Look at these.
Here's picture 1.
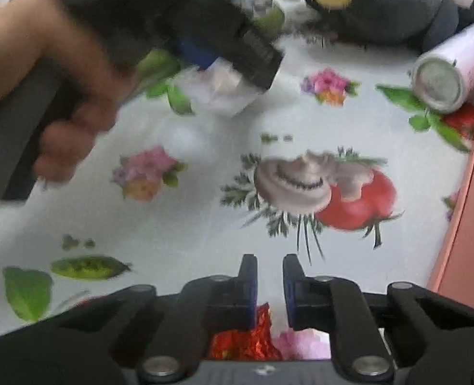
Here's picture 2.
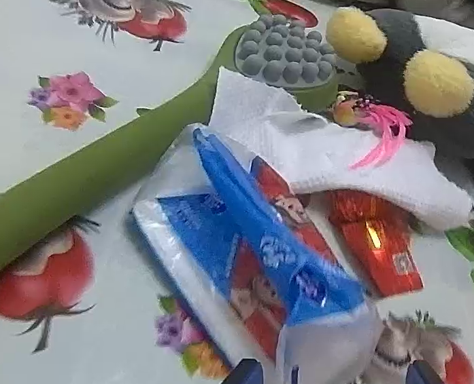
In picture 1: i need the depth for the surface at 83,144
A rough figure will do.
About 178 mm.
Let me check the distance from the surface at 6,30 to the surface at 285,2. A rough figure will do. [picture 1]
About 424 mm.
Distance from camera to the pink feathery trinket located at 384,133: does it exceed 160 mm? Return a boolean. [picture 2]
True
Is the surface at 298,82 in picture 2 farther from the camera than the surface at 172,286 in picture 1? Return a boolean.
True
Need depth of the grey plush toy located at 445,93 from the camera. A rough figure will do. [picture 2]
About 361 mm.
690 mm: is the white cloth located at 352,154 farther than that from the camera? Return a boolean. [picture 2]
False
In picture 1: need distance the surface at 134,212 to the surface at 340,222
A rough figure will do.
About 144 mm.
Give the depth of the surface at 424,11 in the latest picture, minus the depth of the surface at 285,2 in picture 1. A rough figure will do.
136 mm.
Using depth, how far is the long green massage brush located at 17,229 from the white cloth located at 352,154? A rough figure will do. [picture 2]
About 229 mm.
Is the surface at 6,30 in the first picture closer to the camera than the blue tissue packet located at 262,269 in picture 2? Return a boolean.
True
